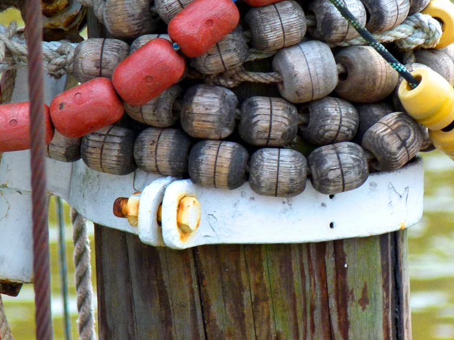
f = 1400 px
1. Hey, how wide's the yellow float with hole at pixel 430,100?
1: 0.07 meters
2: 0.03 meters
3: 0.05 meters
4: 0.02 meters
3
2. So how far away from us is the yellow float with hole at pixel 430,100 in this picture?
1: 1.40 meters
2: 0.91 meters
1
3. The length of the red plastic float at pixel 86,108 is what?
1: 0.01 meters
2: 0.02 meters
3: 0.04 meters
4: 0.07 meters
4
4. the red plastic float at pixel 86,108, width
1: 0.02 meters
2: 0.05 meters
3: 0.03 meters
2
